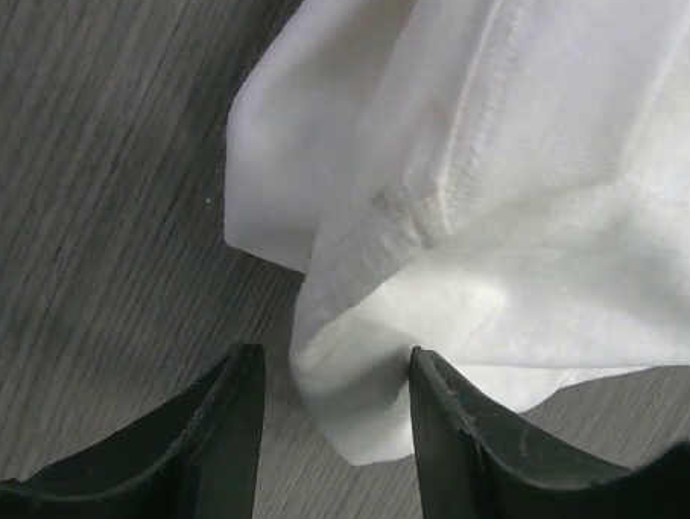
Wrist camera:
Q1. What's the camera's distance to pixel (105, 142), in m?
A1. 0.151

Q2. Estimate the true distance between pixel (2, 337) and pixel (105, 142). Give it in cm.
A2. 5.7

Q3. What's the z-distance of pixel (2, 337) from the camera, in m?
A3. 0.154

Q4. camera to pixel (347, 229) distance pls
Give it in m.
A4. 0.097

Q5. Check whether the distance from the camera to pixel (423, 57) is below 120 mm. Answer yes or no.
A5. yes

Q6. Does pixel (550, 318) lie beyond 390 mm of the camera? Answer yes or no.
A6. no

